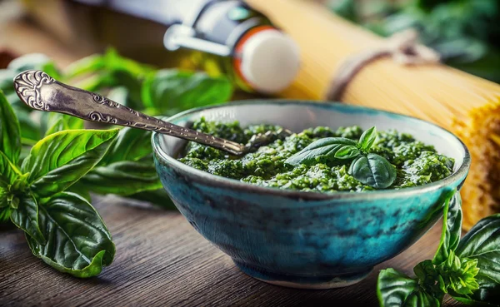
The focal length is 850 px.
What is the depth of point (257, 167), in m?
0.325
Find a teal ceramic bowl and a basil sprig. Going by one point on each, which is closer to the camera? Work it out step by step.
Teal ceramic bowl: at (305, 217), depth ≈ 28.8 cm
Basil sprig: at (352, 151), depth ≈ 32.1 cm
Compare the depths: 28.8 < 32.1
Closer: teal ceramic bowl
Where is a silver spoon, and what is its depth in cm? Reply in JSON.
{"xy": [117, 113], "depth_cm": 32.6}
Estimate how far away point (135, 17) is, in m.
0.566
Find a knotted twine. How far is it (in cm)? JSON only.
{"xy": [389, 48], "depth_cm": 50.2}
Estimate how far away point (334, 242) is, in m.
0.296
